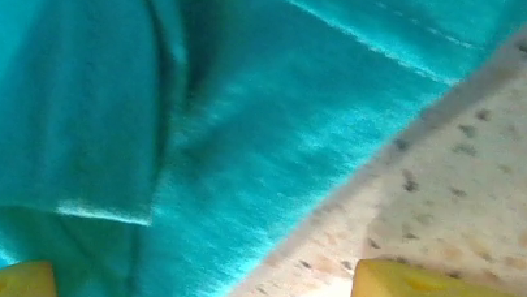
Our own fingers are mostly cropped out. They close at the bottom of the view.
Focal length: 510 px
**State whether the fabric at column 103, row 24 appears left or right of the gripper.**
Left.

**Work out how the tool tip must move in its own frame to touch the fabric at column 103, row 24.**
Left: 1.8 cm, up: 4.4 cm, forward: 1.9 cm.

